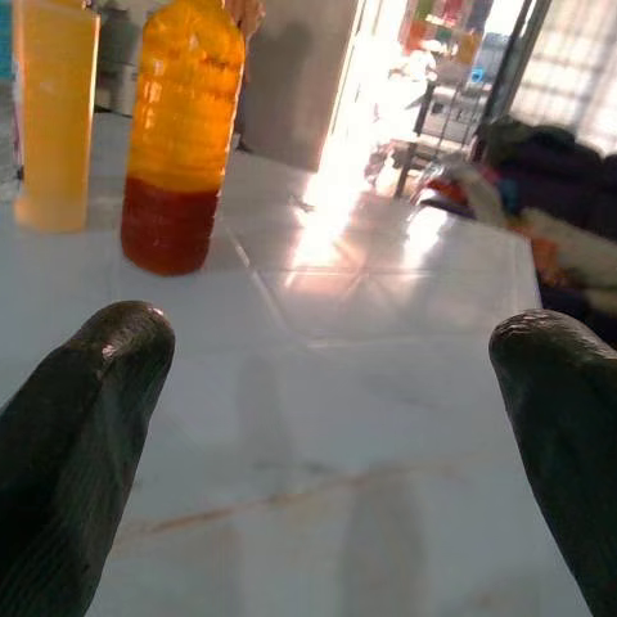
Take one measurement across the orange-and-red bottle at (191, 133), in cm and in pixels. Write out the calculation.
Real size ≈ 6.4 cm
Endpoints: (131, 121), (230, 142)
Apparent size = sqrt((230 - 131)^2 + (142 - 121)^2) = 101 px
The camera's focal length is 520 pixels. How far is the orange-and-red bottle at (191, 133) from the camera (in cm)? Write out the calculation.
Distance from the camera = focal length * real size / apparent size = 520 * 6.4 / 101 = 33.0 cm
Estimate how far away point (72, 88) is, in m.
0.335
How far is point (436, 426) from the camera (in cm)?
26.7
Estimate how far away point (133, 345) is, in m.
0.082
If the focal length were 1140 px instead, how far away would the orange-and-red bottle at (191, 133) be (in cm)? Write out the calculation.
Distance from the camera = focal length * real size / apparent size = 1140 * 6.4 / 101 = 72.2 cm
